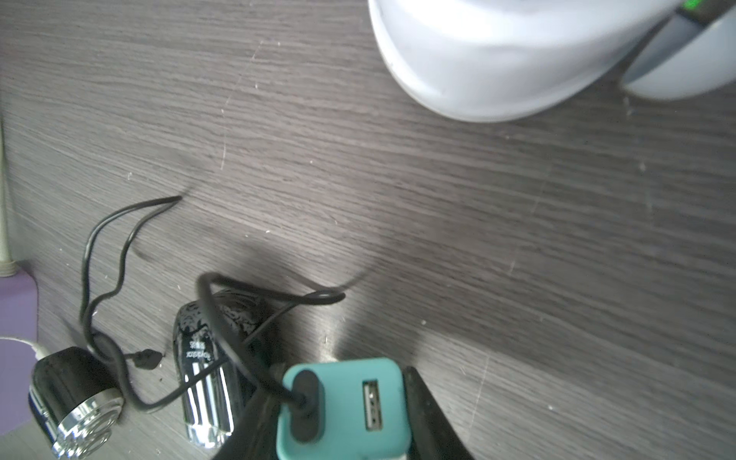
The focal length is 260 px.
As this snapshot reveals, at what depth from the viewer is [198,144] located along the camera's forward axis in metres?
0.15

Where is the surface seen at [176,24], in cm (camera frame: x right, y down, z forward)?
(-10.1, -10.8, 14.4)

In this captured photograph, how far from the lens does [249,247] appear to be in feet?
0.47

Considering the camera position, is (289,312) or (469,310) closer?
(469,310)

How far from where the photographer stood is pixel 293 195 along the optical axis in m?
0.13

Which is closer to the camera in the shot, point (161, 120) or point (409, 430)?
point (409, 430)

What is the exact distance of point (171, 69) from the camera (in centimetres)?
14.9

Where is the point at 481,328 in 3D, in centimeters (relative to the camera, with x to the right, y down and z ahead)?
(5.1, 3.7, 10.5)

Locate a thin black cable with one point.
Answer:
(218, 324)

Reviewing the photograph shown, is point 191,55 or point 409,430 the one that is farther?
point 191,55

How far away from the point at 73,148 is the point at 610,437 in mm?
345

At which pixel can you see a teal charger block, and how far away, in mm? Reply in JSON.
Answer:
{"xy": [345, 401], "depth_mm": 77}

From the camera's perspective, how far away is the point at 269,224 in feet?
0.45

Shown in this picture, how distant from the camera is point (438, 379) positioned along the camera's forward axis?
11.3 centimetres

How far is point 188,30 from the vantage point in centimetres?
14.1

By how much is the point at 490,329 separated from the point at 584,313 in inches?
1.23

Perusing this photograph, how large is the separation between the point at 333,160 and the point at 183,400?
0.419 ft

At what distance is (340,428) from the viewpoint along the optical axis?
7.4 cm

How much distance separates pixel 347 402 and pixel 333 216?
72 millimetres
